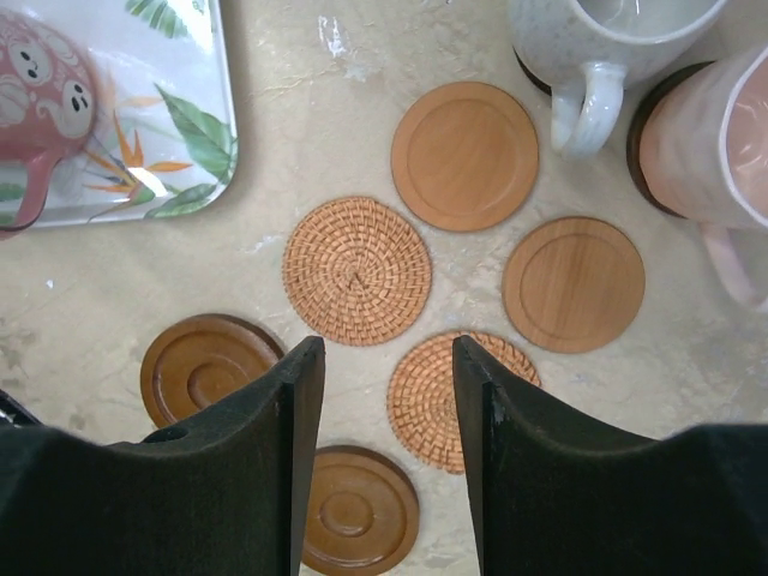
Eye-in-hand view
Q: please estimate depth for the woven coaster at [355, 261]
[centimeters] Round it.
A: 31 cm
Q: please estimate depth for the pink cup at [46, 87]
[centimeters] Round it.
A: 25 cm
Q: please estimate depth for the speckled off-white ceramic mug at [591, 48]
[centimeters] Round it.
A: 20 cm
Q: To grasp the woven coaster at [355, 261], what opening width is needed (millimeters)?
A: 98 mm
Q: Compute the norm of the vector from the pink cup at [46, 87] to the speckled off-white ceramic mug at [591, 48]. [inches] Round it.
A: 11 in
